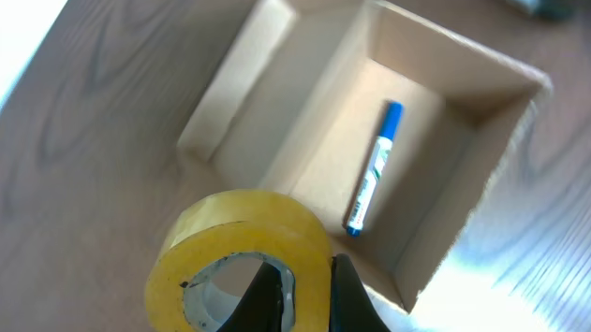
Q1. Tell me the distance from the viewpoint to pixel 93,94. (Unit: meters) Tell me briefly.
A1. Looks like 0.384m.

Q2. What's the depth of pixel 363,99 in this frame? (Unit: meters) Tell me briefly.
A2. It's roughly 0.322m from the lens.

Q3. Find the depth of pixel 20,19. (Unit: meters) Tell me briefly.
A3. I'd estimate 0.372m.

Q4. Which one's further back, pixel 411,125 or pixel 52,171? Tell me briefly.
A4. That would be pixel 52,171.

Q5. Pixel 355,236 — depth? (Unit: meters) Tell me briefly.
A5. 0.310m.

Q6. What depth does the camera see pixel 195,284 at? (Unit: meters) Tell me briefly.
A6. It's roughly 0.086m from the lens.

